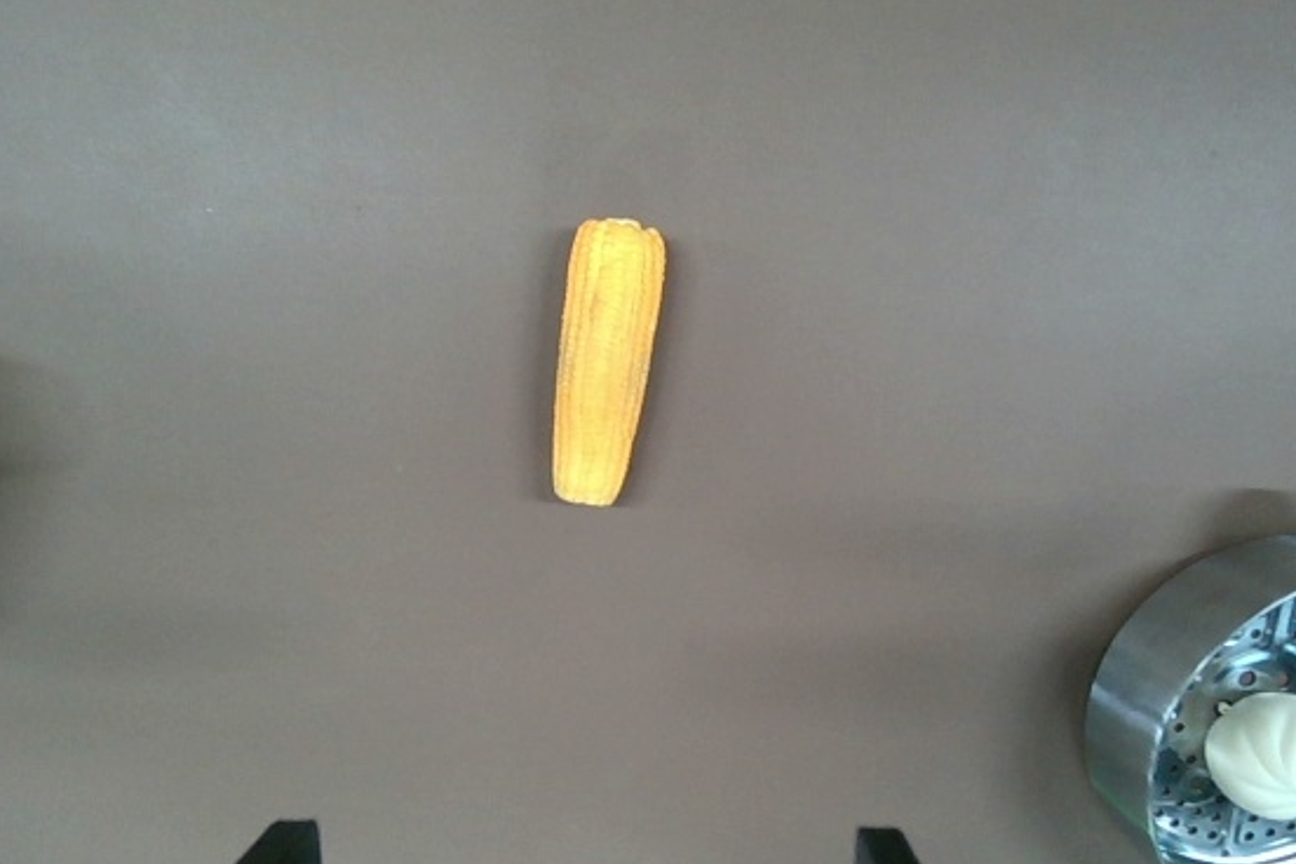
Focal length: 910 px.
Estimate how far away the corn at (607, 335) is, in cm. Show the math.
Physical size ≈ 15.3 cm
Edge pixels: (587, 504), (622, 220)
Apparent size = √((622 − 587)² + (504 − 220)²) = 286 px
Depth = focal length × physical size ÷ apparent size = 910 × 15.3 ÷ 286 = 48.7 cm
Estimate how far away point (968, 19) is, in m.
0.486
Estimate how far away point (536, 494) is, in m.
0.539
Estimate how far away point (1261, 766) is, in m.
0.547
